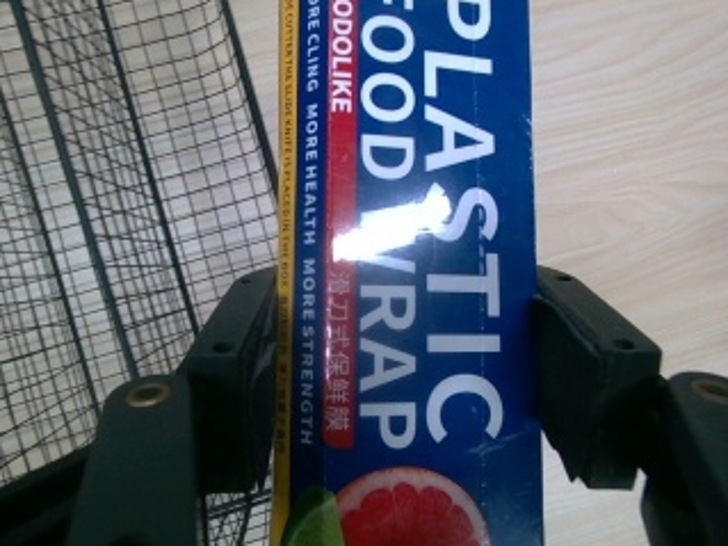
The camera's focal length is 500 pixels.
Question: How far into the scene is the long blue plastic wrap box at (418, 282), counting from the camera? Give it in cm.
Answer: Roughly 7.9 cm

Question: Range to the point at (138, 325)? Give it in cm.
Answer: Roughly 31.6 cm

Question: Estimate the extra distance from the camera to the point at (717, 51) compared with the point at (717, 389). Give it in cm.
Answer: Roughly 30.6 cm

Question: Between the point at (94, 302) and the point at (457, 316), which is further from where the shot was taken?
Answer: The point at (94, 302)

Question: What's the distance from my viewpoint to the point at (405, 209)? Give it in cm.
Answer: Roughly 7.9 cm

